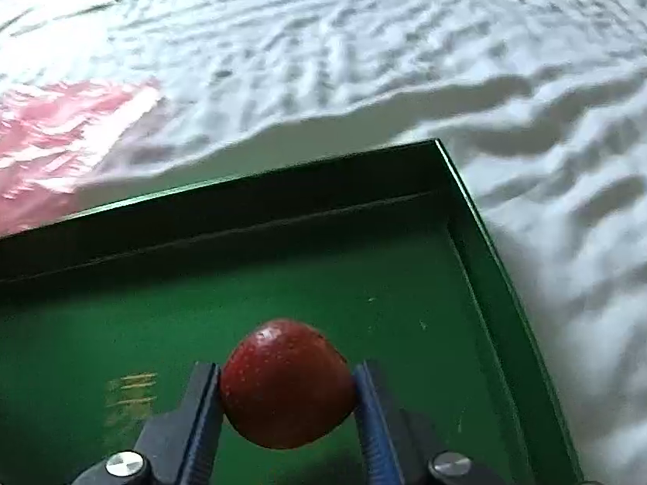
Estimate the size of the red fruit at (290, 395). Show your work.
True size ≈ 3.0 cm
Opposite edges: (241, 341), (327, 434)
Size in the image = √((327 − 241)² + (434 − 341)²) = 127 px
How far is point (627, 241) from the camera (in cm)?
17.3
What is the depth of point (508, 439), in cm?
14.5
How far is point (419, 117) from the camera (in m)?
0.26
